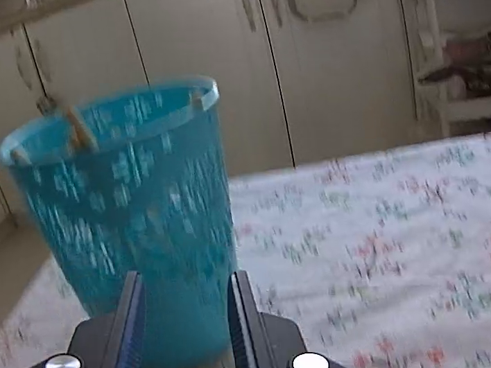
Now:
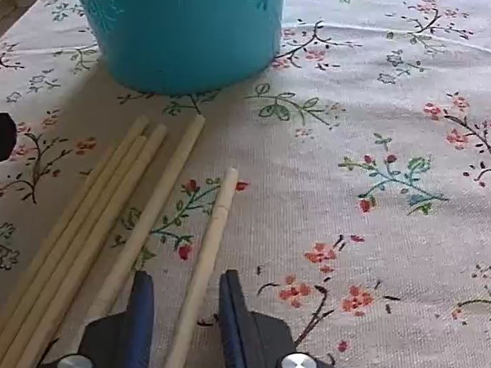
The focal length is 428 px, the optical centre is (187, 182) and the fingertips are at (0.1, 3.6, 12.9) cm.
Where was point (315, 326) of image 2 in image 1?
out of view
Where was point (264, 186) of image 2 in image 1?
out of view
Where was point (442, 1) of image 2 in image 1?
[380, 236]
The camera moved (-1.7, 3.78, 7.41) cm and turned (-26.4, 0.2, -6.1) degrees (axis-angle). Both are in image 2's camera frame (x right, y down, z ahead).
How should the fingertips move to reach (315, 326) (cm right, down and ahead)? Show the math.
Same point in image 1: out of view, so can't triangulate
Estimated depth ≈ 11.7 cm
Right of the camera ≈ 3.8 cm
Down from the camera ≈ 4.2 cm
From the fingertips = (right, down, depth) - fingertips = (3.8, 4.2, 11.7) - (0.1, 3.6, 12.9) = (3.7, 0.6, -1.2) cm
Between the fingers? maybe
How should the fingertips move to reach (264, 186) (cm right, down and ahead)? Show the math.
Same point in image 1: out of view, so can't triangulate
Estimated depth ≈ 15.7 cm
Right of the camera = (x - centre x) · depth / focal length = (264 - 187) · 15.7 / 428 = 2.8 cm
Down from the camera = (y - centre y) · depth / focal length = (186 - 182) · 15.7 / 428 = 0.1 cm
From the fingertips = (right, down, depth) - fingertips = (2.8, 0.1, 15.7) - (0.1, 3.6, 12.9) = (2.7, -3.5, 2.8) cm
Between the fingers? no
